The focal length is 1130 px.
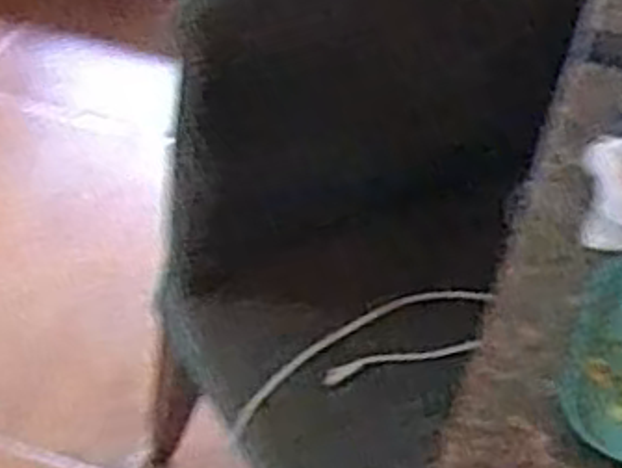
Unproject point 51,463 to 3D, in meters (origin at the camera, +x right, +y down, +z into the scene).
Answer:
(-0.303, 0.268, 1.362)

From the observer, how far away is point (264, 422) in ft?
3.142

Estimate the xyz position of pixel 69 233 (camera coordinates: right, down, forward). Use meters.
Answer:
(-0.338, -0.002, 1.622)

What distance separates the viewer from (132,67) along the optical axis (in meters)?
1.785

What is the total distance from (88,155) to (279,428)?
2.853ft

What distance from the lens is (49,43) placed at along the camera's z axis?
183.2cm

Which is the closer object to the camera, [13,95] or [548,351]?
[548,351]

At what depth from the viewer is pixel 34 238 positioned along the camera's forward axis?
1.606m

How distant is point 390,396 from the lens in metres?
0.944

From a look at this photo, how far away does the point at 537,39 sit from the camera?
1.012 m

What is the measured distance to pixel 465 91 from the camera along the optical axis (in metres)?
1.050

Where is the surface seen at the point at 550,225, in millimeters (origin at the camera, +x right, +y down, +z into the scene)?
(141, -5, 656)

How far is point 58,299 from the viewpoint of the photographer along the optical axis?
1538 mm

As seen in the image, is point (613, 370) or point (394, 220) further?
point (394, 220)

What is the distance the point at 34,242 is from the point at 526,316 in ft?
3.653

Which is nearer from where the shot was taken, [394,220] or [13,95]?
[394,220]

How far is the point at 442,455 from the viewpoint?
539mm

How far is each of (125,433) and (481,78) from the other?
0.635 m

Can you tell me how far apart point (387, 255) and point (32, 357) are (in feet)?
1.932

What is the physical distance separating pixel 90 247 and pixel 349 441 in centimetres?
75.8

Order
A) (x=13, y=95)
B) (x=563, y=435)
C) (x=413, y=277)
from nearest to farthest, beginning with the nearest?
1. (x=563, y=435)
2. (x=413, y=277)
3. (x=13, y=95)

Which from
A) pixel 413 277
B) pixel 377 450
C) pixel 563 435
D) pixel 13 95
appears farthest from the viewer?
pixel 13 95

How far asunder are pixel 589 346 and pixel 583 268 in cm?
5.7
